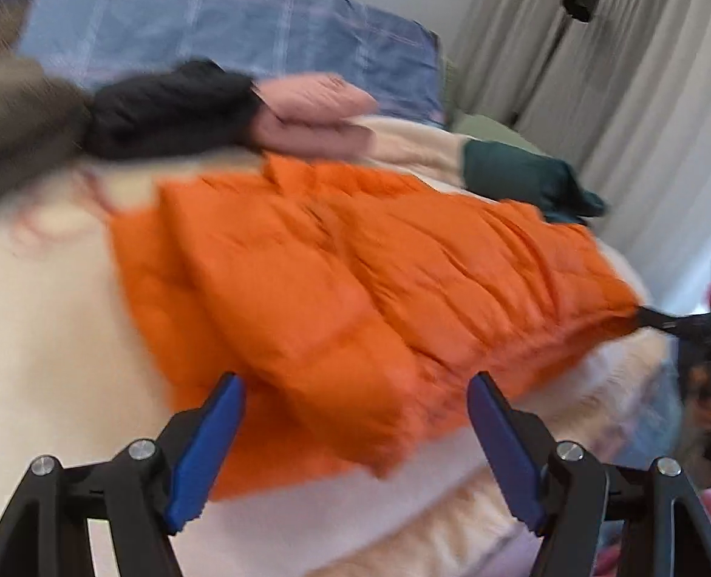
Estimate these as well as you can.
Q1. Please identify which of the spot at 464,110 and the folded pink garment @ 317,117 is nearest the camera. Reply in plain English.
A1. Of the spot at 464,110 and the folded pink garment @ 317,117, the camera is closer to the folded pink garment @ 317,117.

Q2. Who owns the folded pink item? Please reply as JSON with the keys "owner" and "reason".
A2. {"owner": null, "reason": "The photo can't show who owns it."}

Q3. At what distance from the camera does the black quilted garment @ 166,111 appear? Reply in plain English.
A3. The black quilted garment @ 166,111 sits 34.5 centimetres from the camera.

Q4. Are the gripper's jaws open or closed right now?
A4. The nearest gripper's jaws are open, with a wide gap between them.

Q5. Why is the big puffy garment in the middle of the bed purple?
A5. It's orange, not purple.

